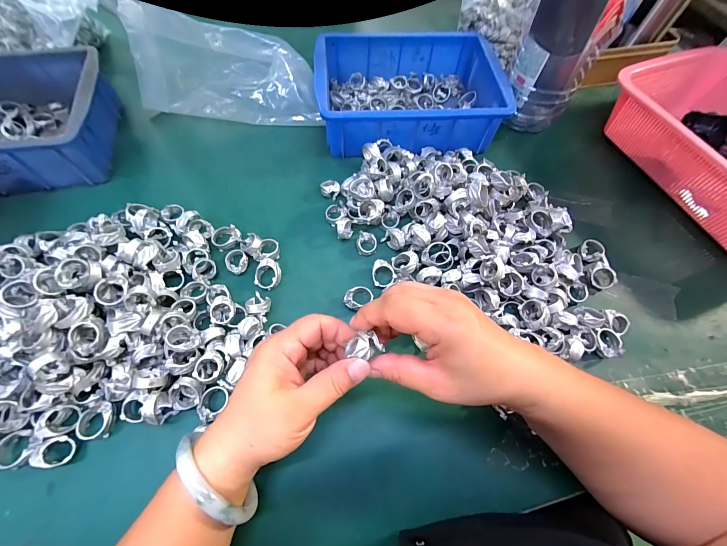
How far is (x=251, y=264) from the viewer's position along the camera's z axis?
1.136 ft

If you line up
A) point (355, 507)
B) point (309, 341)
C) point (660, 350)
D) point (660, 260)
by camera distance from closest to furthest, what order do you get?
point (309, 341), point (355, 507), point (660, 350), point (660, 260)

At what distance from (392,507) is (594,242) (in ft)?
1.146

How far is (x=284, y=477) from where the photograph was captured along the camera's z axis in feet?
0.830

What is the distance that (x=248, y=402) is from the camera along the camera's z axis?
7.65 inches

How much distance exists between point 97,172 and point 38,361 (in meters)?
0.245

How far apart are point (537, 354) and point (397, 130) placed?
12.00 inches

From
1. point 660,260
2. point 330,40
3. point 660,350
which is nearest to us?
point 660,350

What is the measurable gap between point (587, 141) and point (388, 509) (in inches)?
22.15

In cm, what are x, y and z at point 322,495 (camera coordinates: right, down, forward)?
(-3.3, 18.0, 25.1)

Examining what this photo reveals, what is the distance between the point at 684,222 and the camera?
1.295ft

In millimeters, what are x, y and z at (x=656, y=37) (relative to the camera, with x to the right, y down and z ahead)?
(451, -361, 477)

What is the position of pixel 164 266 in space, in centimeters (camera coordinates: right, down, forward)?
(-20.4, -0.7, 31.7)

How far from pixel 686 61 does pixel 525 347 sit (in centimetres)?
50.9

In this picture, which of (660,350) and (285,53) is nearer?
(660,350)

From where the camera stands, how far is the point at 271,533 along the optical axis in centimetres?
23.8

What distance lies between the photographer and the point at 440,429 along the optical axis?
0.900 ft

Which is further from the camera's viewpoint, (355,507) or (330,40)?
(330,40)

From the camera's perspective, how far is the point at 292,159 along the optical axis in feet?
1.403

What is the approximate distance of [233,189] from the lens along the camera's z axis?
404 millimetres

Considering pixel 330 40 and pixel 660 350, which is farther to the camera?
pixel 330 40

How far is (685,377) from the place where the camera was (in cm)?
31.0

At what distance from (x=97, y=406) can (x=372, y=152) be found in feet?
1.216
